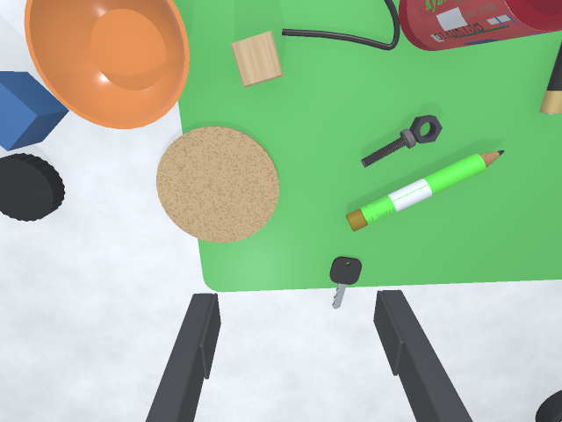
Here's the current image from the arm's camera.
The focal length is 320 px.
### Check whether the distance from the camera to the bolt seen at (391, 148) is below 40 cm. (Y/N)
Y.

### I need to know: is the bowl seen at (110, 57) over 9 cm from the camera? (Y/N)
Y.

### am i right that the marker seen at (421, 189) is further from camera than the key seen at (344, 275)
(Y/N)
N.

### Check: the point at (543, 309) nearer than 70 cm to camera? (Y/N)
Y.

### How much more distant than the coaster seen at (218, 184) is the point at (508, 339)? Round it.
8 cm.

### How far does the camera sit from the cube seen at (256, 59)? Round it.
21 cm.

### What is the Euclidean distance between the bolt seen at (391, 148) and the bowl seen at (110, 57)? Round it.
22 cm.

